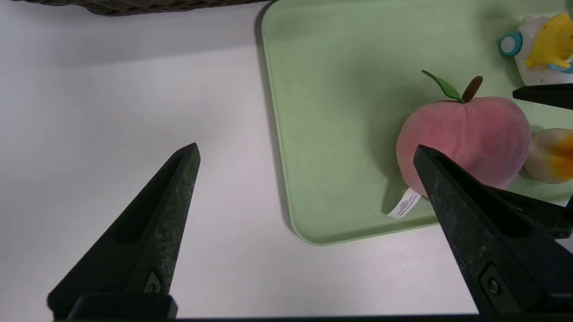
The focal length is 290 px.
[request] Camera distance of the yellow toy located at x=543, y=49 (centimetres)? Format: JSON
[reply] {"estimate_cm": 30}
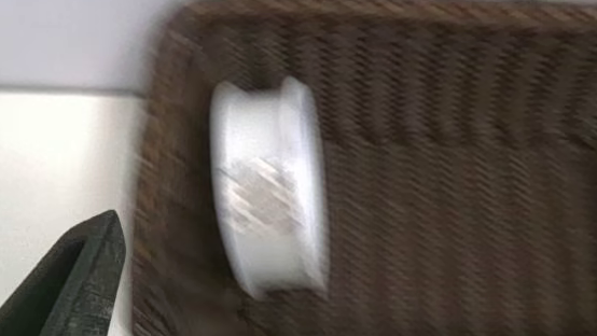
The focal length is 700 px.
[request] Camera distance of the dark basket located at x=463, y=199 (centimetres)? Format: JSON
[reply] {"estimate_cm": 41}
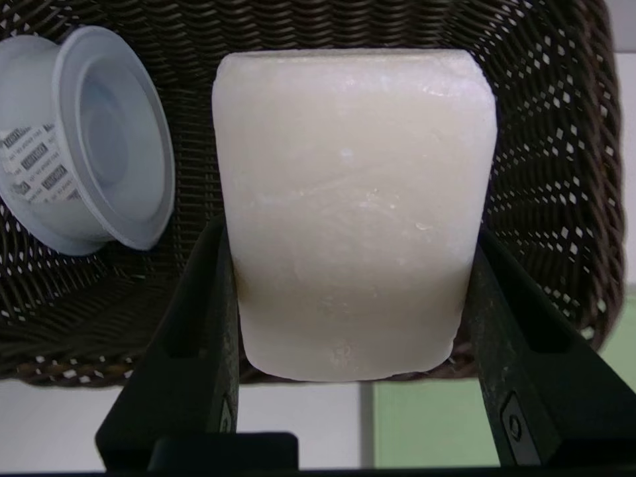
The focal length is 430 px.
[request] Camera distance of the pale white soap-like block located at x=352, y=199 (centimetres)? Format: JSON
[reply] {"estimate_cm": 10}
